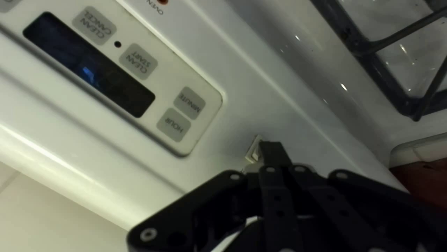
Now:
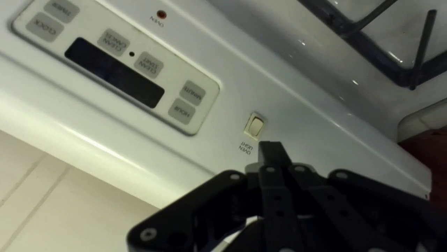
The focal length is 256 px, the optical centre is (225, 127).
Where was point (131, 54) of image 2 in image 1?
[117, 44]
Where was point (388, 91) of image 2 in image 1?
[388, 117]
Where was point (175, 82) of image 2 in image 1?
[170, 87]
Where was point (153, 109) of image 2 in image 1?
[137, 119]
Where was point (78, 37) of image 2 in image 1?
[45, 12]
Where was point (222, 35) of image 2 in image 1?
[233, 35]
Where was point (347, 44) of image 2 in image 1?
[358, 62]
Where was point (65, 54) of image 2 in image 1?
[24, 33]
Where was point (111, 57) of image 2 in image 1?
[89, 44]
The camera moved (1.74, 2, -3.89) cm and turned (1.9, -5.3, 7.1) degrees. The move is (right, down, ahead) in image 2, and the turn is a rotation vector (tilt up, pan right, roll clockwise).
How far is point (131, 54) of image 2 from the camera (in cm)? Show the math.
Match in image 1: (117, 44)
Lens distortion: small
Corrected for the turn = (117, 44) rotated by (-1.9, 5.3, -7.1) degrees = (136, 68)
Shift in y = 68 - 54 = 14 px
Pixels from centre = 68 - 127 = -59 px
Depth = (focal length · move down - pixels from centre · move ahead) / shift = (256 · 2 - (-59) · (-3.89)) / 14 = (512 - 229.51) / 14 = 282.49 / 14 = 20.2 cm
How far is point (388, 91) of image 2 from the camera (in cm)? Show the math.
Match in image 1: (388, 117)
Lens distortion: small
Corrected for the turn = (388, 117) rotated by (-1.9, 5.3, -7.1) degrees = (421, 102)
Shift in x = 421 - 388 = 33 px
Pixels from centre = 421 - 225 = 196 px
Depth = (focal length · move right - pixels from centre · move ahead) / shift = (256 · 1.74 - 196 · (-3.89)) / 33 = (445.44 - (-762.44)) / 33 = 1207.88 / 33 = 36.6 cm
